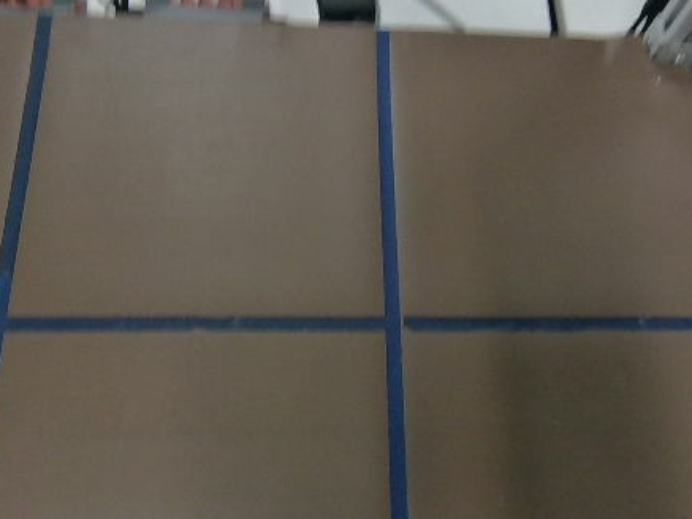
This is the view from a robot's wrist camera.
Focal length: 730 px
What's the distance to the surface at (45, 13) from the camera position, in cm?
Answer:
53.8 cm
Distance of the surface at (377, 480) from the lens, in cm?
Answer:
43.5 cm
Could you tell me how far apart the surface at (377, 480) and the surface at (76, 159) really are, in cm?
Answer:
28.6 cm
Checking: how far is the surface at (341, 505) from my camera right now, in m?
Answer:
0.429 m
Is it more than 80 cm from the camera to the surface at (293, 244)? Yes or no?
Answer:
no
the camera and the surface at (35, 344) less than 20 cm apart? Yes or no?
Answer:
no
